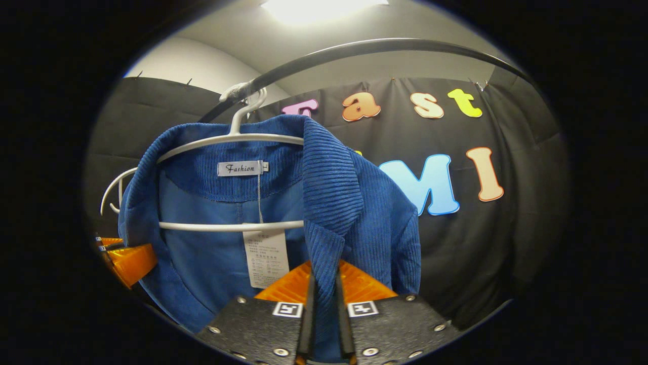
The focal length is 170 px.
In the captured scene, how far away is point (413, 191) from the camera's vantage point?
0.63 metres

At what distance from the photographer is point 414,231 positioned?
0.16m

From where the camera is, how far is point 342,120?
2.730 ft

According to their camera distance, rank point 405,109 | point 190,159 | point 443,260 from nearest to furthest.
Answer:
point 190,159 → point 443,260 → point 405,109

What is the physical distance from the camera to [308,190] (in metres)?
0.12

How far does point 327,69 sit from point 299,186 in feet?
8.27

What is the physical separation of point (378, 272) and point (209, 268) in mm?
193

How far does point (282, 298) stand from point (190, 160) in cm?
16.5

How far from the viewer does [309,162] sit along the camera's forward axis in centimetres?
12.3

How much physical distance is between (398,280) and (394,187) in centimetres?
13.4

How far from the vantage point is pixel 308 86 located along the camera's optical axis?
2193 mm

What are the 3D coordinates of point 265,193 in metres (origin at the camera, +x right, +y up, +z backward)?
(-0.060, -0.008, -0.154)

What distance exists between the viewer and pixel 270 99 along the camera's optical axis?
206.9 centimetres

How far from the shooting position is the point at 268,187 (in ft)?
0.51

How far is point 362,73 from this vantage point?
1855mm

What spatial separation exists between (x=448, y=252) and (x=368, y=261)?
656 mm

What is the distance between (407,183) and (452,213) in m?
0.26

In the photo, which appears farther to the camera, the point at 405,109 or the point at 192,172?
the point at 405,109

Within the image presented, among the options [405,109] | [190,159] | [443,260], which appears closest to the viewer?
[190,159]

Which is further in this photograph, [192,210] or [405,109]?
[405,109]

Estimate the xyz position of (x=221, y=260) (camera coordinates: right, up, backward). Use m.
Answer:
(-0.120, -0.098, -0.141)

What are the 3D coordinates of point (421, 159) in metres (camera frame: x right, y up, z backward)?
(0.439, 0.135, -0.636)
